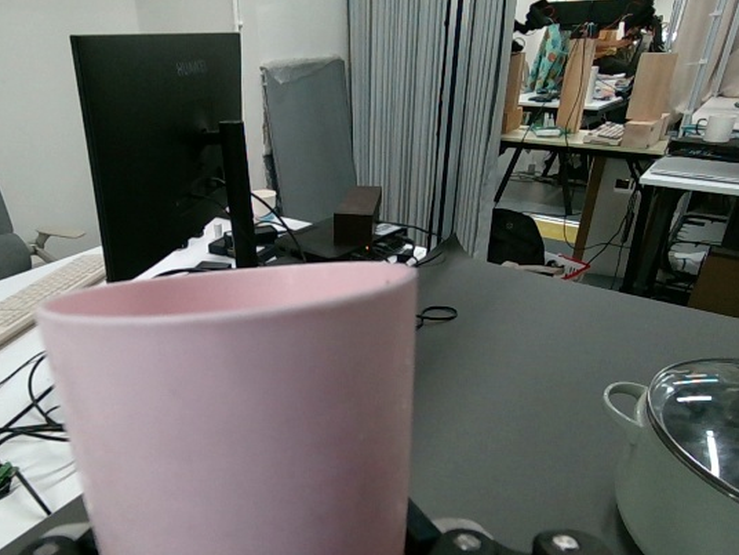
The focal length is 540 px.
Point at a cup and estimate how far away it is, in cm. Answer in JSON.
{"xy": [237, 403], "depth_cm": 9.1}
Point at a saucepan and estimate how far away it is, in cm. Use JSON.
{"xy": [681, 467], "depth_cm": 43.2}
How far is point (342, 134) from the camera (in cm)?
250.0
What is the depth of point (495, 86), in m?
2.066
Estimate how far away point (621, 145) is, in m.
2.167
